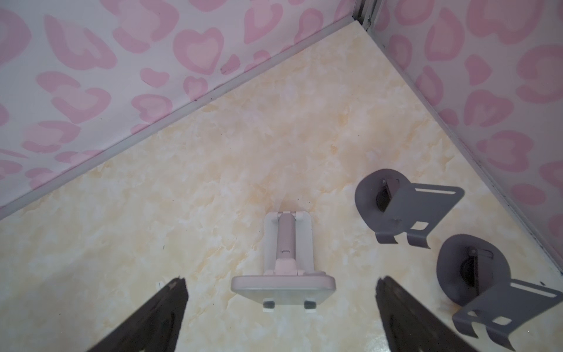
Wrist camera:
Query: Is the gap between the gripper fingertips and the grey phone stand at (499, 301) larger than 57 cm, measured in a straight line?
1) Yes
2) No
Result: 2) No
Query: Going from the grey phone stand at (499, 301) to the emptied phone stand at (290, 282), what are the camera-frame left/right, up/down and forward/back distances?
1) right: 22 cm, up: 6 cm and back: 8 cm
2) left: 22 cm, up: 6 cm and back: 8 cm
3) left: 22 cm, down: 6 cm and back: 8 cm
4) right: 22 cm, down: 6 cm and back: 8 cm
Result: 2) left: 22 cm, up: 6 cm and back: 8 cm
